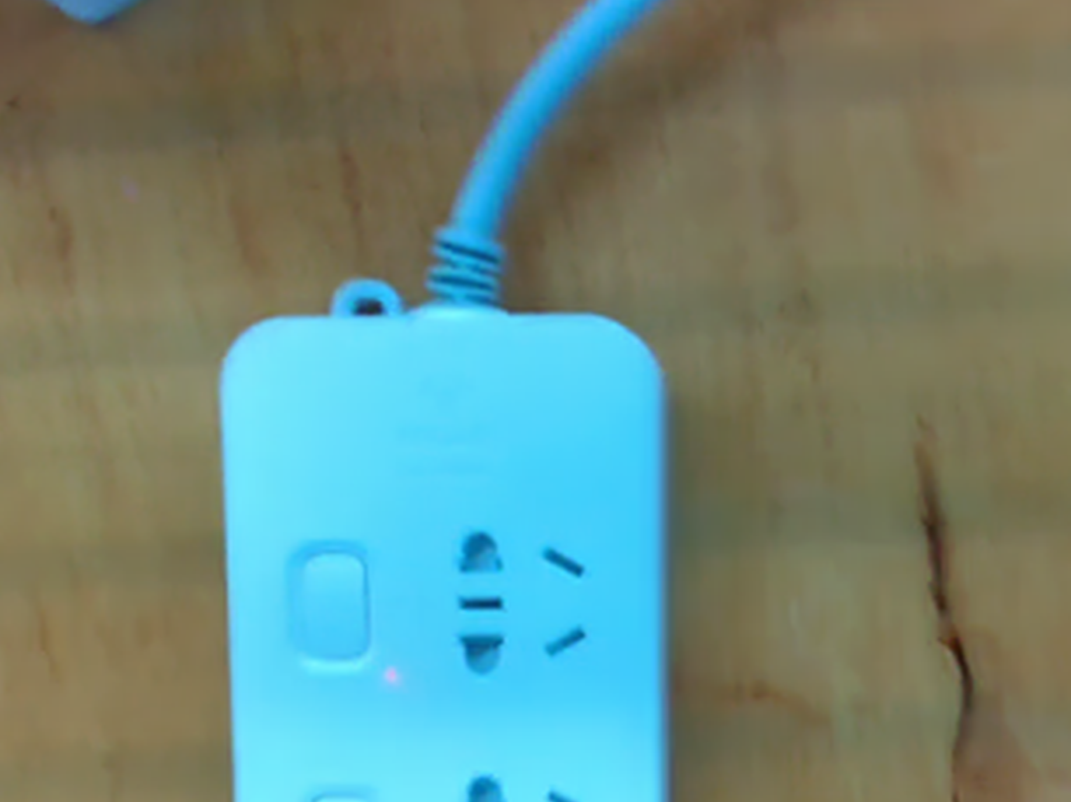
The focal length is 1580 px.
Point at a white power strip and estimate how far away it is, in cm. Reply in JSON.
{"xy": [446, 436], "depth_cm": 26.6}
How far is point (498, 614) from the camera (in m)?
0.269
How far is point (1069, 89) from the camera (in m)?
0.287
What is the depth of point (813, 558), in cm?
29.6
